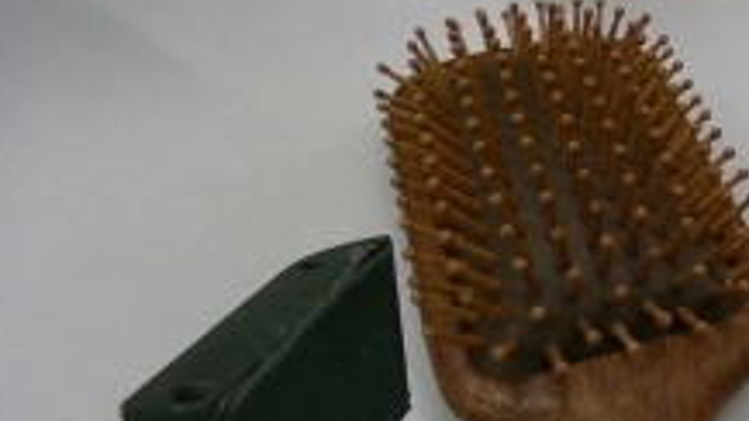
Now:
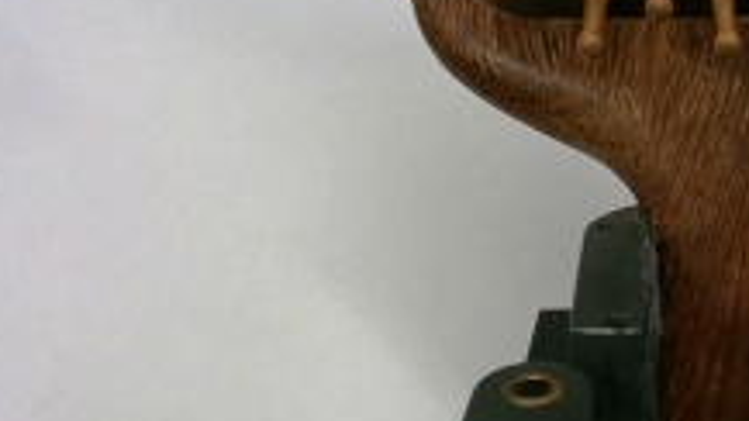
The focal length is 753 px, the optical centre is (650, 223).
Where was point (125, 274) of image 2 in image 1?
[63, 224]
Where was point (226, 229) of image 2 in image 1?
[159, 184]
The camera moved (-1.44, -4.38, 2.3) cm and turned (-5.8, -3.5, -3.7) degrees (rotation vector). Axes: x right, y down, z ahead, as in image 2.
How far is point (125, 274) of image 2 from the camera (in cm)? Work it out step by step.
Same point in image 1: (63, 224)
Lens distortion: too large to triangulate
Depth ≈ 19.0 cm
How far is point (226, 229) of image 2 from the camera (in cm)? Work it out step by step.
Same point in image 1: (159, 184)
Lens distortion: small
With the camera's turn undone = (159, 184) rotated by (5.8, 3.5, 3.7) degrees = (222, 80)
Disparity in y = 80 - 229 = -149 px
Pixels from centre = 80 - 223 = -143 px
Depth = (focal length · move down - pixels from centre · move ahead) / disparity = (753 · (-4.38) - (-143) · 2.3) / (-149) = (-3298.14 - (-328.9)) / (-149) = -2969.24 / (-149) = 19.9 cm
